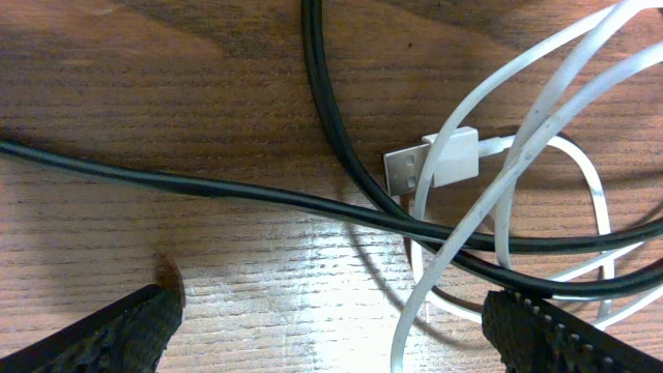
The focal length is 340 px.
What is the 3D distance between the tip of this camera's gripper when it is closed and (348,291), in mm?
13

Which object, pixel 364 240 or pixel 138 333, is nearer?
pixel 138 333

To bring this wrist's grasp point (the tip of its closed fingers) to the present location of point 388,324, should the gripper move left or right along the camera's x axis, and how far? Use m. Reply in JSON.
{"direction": "right", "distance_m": 0.020}

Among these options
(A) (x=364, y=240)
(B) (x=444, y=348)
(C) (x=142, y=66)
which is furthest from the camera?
(B) (x=444, y=348)

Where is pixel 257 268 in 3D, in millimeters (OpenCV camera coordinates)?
(-23, 24, 99)

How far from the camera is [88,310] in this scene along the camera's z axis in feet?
0.32

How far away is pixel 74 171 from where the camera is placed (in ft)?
0.27

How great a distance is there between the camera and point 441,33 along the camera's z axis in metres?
0.08

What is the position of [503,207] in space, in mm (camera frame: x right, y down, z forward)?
(43, 5, 85)

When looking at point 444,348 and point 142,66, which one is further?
point 444,348

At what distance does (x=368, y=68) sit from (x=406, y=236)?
4.7 cm

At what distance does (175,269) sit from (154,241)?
0.40 inches

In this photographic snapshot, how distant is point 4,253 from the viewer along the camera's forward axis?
8.7cm

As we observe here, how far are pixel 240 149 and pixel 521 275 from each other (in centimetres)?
8.0

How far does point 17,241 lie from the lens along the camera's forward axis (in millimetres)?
86

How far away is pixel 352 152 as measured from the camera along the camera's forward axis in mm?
88

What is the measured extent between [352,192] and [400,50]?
3.9 cm

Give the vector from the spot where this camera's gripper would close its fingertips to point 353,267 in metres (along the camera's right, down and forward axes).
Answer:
(0.007, -0.009, 0.009)

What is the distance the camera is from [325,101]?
83mm

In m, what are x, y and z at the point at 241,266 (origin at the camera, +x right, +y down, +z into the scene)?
(-0.027, 0.023, 0.098)

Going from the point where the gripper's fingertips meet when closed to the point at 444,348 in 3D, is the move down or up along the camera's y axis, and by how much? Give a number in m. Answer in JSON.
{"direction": "down", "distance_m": 0.025}

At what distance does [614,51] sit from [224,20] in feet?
0.34

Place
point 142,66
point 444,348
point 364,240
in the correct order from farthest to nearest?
point 444,348
point 364,240
point 142,66

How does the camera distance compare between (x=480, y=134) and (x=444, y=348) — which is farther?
(x=444, y=348)

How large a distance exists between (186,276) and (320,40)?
74 mm

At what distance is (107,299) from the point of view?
0.10 m

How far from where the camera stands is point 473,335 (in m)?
0.12
